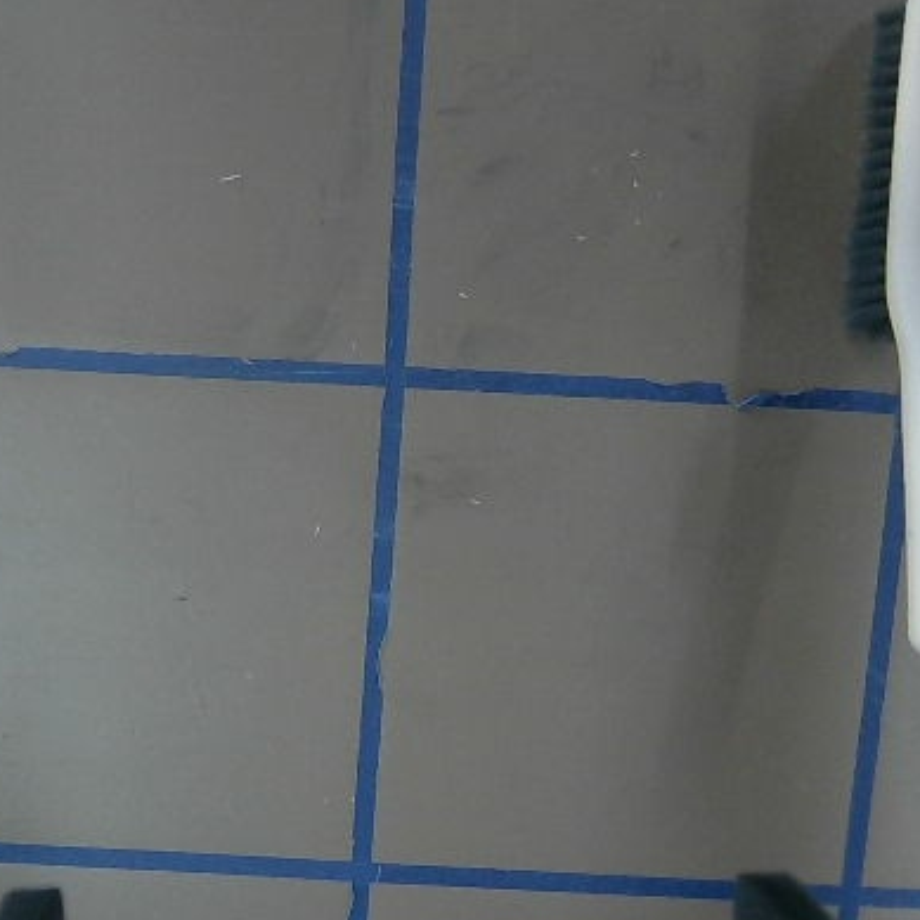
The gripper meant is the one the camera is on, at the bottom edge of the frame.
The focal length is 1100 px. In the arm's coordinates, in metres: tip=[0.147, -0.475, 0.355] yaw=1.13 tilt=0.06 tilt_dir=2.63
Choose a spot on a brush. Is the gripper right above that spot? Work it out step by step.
Brush: pixel (916, 247)
Spot straight below the gripper: (339, 603)
Error right in the picture ≈ 0.237 m
Error up in the picture ≈ 0.149 m
Picture right, in the arm's axes = (cos(yaw), sin(yaw)) = (cos(1.13), sin(1.13)) = (0.427, 0.904)
Picture up, in the arm's axes = (-sin(yaw), cos(yaw)) = (-0.904, 0.427)
Move = error right * picture right + error up * picture up = 0.237 * (0.427, 0.904) + 0.149 * (-0.904, 0.427) = (-0.033, 0.278) m
Target = tip + move = (0.147, -0.475) + (-0.033, 0.278) = (0.114, -0.197) m
Distance to move = sqrt((-0.033)^2 + 0.278^2) = 0.280 m
Lined up (within 0.02 m)? 0.280 >= 0.02, so no
